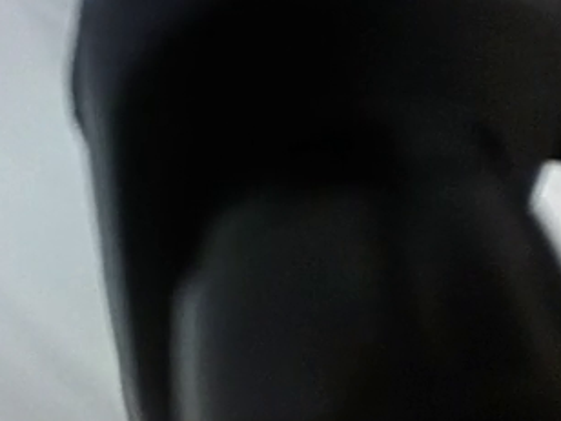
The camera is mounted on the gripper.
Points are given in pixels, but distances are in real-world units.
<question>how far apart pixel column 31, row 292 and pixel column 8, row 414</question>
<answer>Straight line: 7.1 cm.</answer>
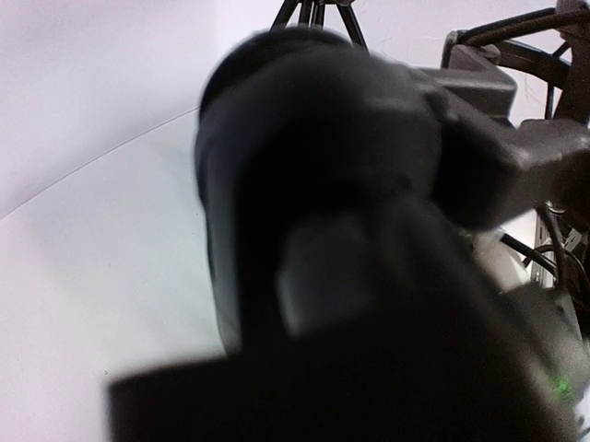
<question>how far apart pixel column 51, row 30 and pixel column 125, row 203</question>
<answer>Straight line: 32.2 cm.</answer>
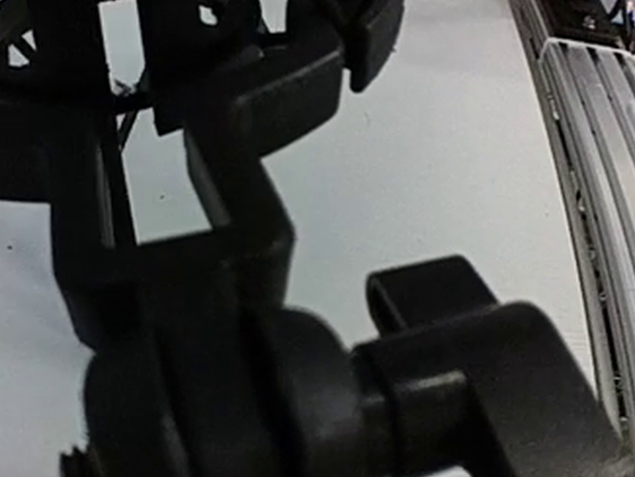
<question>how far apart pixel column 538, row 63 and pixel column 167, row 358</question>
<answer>Straight line: 59.4 cm.</answer>
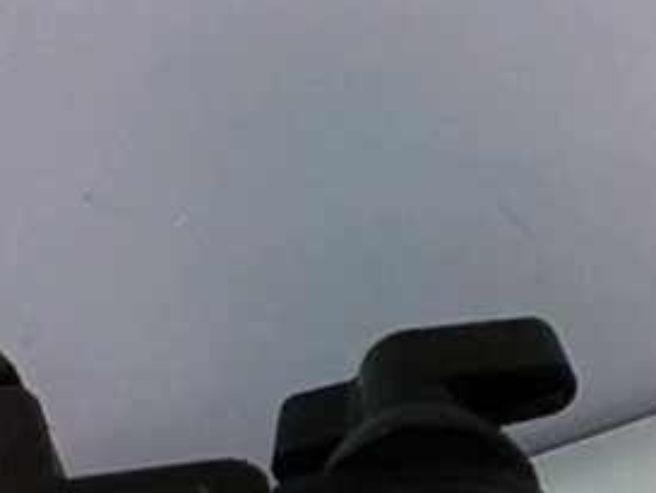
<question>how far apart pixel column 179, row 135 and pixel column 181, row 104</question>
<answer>Straight line: 1.6 cm.</answer>
